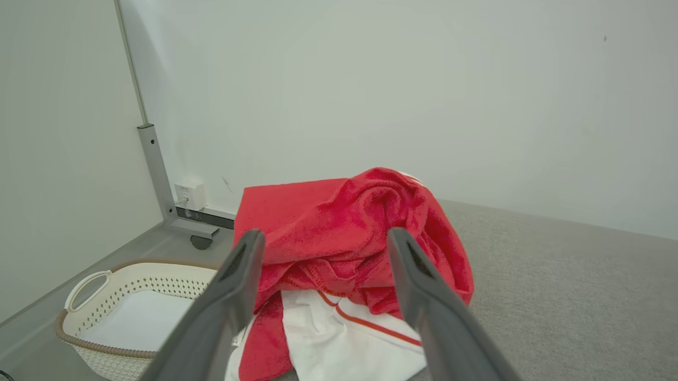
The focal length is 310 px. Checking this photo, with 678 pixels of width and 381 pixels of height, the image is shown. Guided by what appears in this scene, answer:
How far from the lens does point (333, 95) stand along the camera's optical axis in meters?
0.76

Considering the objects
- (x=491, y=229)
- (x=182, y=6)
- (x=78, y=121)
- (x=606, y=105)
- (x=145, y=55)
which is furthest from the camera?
(x=145, y=55)

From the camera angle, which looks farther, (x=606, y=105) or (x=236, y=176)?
(x=236, y=176)

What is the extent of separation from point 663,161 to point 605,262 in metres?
0.44

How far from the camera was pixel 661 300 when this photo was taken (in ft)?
0.90

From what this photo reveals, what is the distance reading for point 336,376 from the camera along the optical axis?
195 millimetres

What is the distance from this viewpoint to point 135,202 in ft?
2.73

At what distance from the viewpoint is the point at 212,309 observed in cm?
7.1

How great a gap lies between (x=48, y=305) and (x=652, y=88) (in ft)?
4.26

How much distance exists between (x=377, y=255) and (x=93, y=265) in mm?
854

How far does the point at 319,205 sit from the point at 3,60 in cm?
73.8

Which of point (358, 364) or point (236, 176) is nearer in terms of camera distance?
point (358, 364)

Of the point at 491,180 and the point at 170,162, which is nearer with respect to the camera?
the point at 491,180

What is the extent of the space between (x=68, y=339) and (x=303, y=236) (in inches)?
21.37

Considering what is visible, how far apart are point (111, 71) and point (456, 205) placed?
84.3cm

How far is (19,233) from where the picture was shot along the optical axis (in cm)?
56.8

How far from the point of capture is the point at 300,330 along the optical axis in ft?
0.68

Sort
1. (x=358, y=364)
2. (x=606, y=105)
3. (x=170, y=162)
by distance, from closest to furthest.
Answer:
(x=358, y=364) < (x=606, y=105) < (x=170, y=162)

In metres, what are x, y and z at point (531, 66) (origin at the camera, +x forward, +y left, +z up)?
(0.612, -0.363, 0.233)

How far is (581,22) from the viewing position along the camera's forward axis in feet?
1.86

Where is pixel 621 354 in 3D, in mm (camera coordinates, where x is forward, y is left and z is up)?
(225, -212, -123)

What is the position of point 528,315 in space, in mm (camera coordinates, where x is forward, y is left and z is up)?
(261, -161, -107)

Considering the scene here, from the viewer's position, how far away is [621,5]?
21.21 inches
